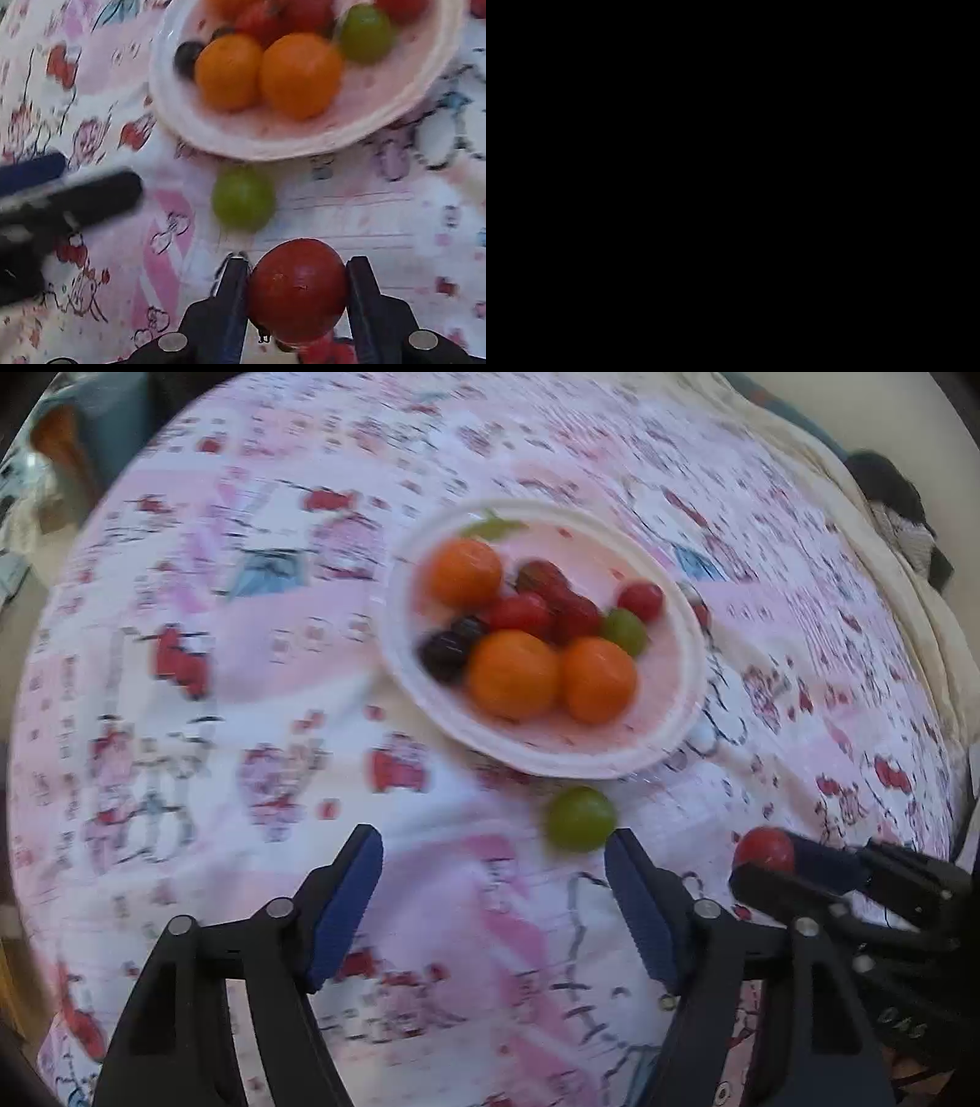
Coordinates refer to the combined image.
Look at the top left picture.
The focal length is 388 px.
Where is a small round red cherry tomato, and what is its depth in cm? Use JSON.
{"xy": [297, 289], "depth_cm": 10.3}
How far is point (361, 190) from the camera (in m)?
0.183
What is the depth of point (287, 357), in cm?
15.9
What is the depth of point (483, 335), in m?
0.137
